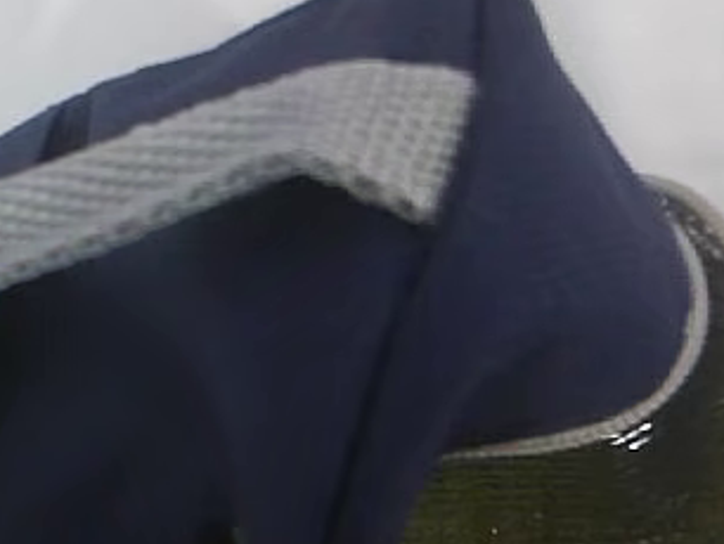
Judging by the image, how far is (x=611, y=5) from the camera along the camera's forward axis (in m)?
0.513

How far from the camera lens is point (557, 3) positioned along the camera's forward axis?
50.6cm

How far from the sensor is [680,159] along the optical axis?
0.494 metres

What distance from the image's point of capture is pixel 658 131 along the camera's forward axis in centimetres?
49.2
